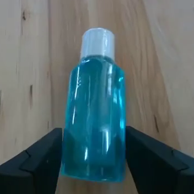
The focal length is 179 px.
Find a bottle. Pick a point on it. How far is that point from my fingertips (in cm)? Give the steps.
Where the fingertips would meet: at (94, 132), depth ~ 11.0 cm
Bottle: at (93, 129), depth ~ 8.9 cm
Ahead = object depth - fingertip depth = 8.9 - 11.0 = -2.1 cm
Right of the fingertips ~ -0.3 cm
Down from the fingertips ~ -0.5 cm
Straight-line distance = sqrt(ahead**2 + right**2 + down**2) = sqrt((-2.1)**2 + (-0.3)**2 + (-0.5)**2) = 2.2 cm
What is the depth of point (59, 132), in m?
0.095
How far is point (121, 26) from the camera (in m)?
0.129
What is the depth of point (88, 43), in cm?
10.5
